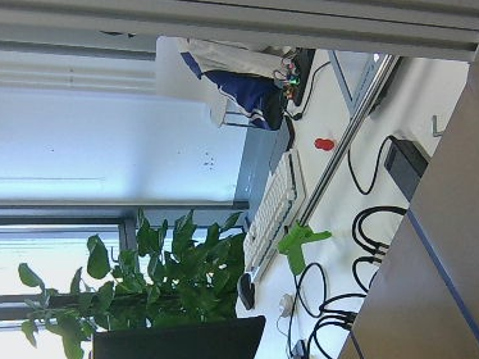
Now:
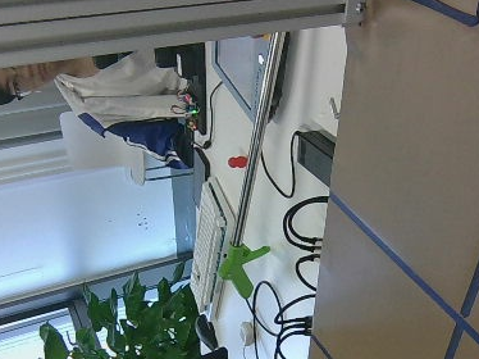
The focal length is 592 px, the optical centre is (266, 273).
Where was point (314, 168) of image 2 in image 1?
[397, 176]
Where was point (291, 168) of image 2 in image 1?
[374, 168]
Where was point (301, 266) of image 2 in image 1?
[359, 264]
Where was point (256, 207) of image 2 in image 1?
[330, 194]
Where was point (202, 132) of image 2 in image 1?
[297, 103]
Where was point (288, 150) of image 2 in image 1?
[377, 150]
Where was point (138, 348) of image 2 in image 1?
[175, 282]
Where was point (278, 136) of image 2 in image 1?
[371, 133]
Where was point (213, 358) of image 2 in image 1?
[250, 325]
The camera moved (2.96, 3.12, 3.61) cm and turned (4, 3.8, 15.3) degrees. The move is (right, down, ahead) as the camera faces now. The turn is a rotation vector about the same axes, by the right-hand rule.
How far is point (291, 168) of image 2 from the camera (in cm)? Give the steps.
Same point in image 1: (374, 168)
Lens distortion: small
Without the rotation = (374, 168) rotated by (-4, -3.8, -15.3) degrees = (308, 191)
Disparity in y = 191 - 168 = 23 px
Pixels from centre = 191 - 273 = -82 px
Depth = (focal length * move down - pixels from centre * move ahead) / disparity = (592 * 3.12 - (-82) * 3.61) / 23 = (1847.04 - (-296.02)) / 23 = 2143.06 / 23 = 93.2 cm
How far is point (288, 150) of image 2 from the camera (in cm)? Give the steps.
Same point in image 1: (377, 150)
Lens distortion: small
Without the rotation = (377, 150) rotated by (-4, -3.8, -15.3) degrees = (306, 174)
Disparity in y = 174 - 150 = 24 px
Pixels from centre = 174 - 273 = -99 px
Depth = (focal length * move down - pixels from centre * move ahead) / disparity = (592 * 3.12 - (-99) * 3.61) / 24 = (1847.04 - (-357.39)) / 24 = 2204.43 / 24 = 91.9 cm
